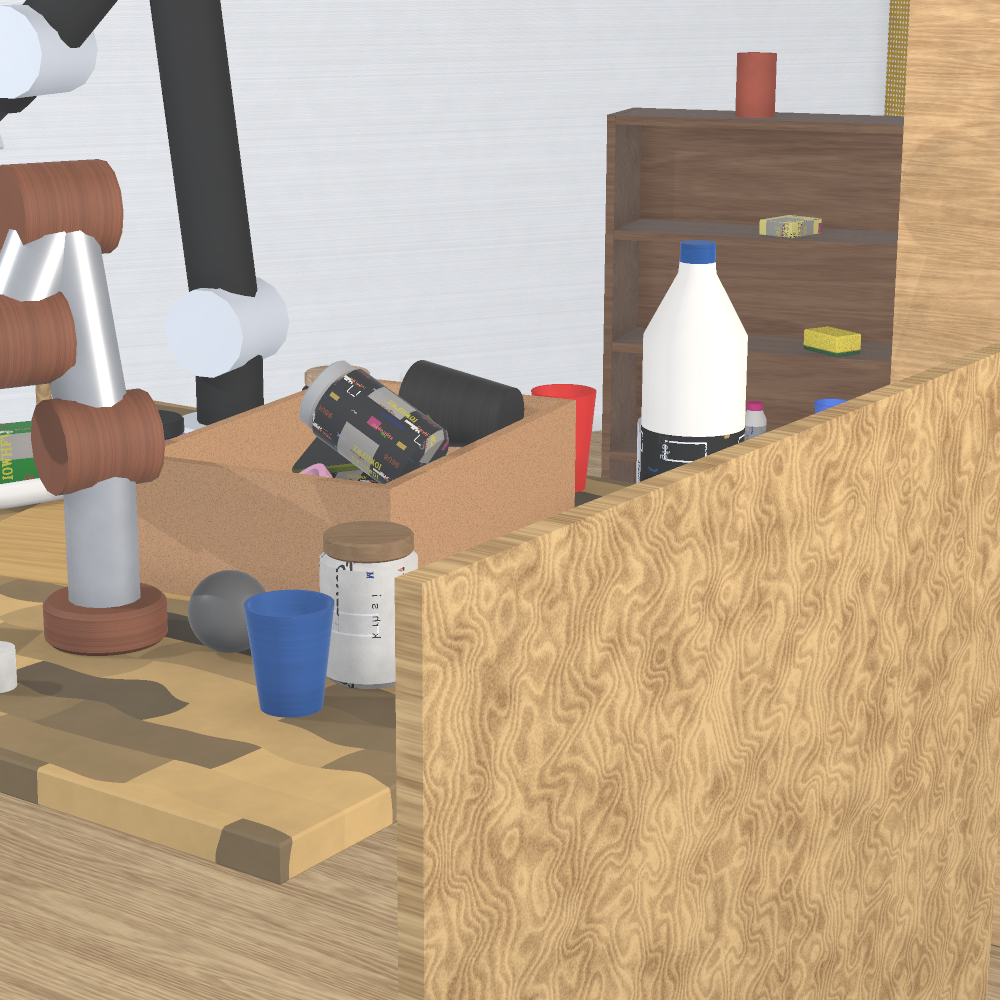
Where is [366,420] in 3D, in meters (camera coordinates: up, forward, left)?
(0.069, 1.864, 0.116)

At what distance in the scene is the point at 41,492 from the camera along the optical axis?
7.064 feet

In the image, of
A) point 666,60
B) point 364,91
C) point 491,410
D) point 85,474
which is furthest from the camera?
point 666,60

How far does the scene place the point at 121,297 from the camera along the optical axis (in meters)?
5.423

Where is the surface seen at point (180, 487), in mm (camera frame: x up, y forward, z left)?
(11, 1842, 275)

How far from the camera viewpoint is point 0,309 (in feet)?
5.424

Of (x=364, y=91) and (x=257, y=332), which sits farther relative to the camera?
(x=364, y=91)

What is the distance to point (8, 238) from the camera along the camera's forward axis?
1.694 m

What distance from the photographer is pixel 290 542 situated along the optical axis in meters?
1.806

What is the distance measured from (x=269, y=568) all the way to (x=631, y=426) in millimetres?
2401

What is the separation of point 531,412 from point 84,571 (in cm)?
54.2

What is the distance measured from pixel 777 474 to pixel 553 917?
0.382 meters

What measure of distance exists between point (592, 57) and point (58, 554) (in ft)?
13.438

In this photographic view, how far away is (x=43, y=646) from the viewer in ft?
5.705

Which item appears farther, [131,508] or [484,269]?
[484,269]

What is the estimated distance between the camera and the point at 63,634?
171.6 cm

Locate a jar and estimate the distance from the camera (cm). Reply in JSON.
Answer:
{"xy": [370, 423], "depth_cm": 186.3}

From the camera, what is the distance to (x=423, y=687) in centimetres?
125.6
